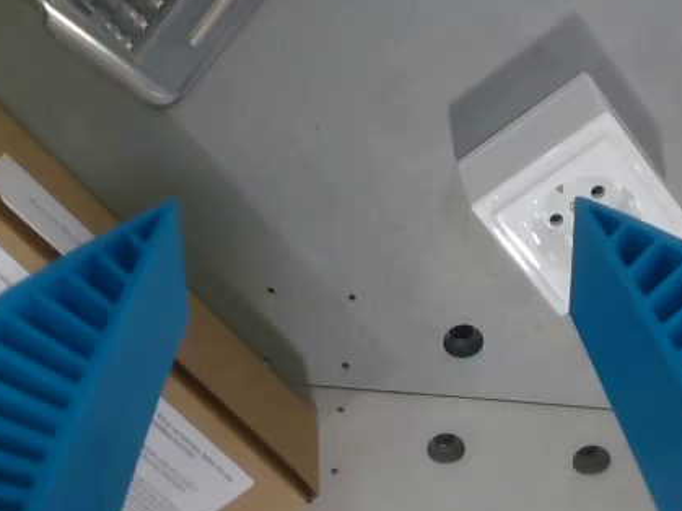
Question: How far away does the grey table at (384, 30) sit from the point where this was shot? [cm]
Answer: 37.9cm.

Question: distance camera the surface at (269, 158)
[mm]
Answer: 407mm.

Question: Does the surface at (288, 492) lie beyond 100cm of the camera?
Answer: No.

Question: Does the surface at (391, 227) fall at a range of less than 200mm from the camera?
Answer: No.

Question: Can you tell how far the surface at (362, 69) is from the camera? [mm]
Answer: 387mm.

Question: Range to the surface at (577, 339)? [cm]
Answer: 44.6cm.

